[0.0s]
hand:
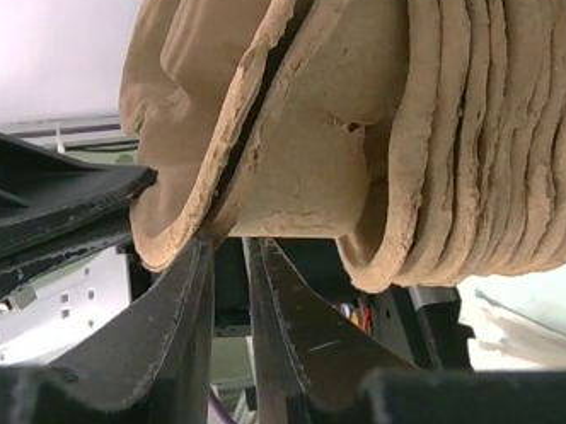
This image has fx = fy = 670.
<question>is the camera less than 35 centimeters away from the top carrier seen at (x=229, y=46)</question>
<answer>Yep.</answer>
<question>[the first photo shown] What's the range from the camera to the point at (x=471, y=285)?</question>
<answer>32.5 centimeters.</answer>
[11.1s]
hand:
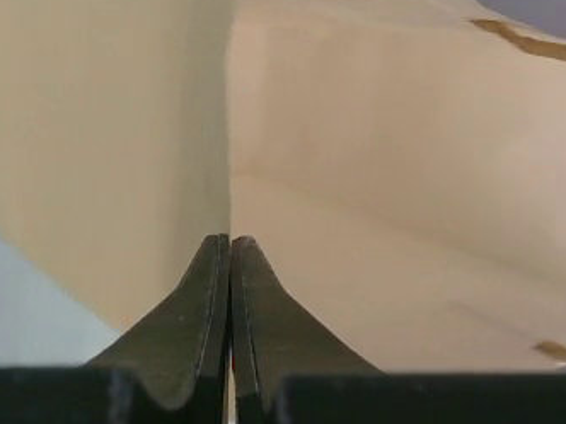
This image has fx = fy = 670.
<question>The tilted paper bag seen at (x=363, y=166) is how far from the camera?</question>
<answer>40.3 centimeters.</answer>
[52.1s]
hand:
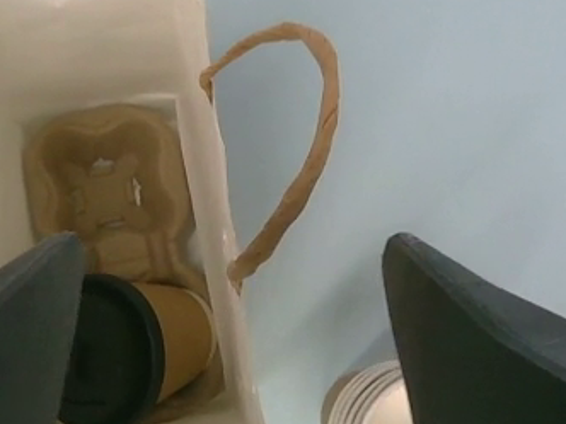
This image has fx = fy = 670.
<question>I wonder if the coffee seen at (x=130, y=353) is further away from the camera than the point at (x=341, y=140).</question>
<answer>Nope.</answer>
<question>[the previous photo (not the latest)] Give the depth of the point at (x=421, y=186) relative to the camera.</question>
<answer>39.5 centimeters.</answer>
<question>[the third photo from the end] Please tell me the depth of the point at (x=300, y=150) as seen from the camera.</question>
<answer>15.0 centimeters.</answer>
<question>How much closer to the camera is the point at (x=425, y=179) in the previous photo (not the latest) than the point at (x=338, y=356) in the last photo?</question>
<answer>10.0 centimeters.</answer>
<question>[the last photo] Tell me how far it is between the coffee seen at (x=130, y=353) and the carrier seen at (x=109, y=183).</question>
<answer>15.2 centimeters.</answer>
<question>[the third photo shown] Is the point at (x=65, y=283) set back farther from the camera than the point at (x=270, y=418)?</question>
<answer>Nope.</answer>
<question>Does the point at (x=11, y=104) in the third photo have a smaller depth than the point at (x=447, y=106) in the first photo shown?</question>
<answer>Nope.</answer>
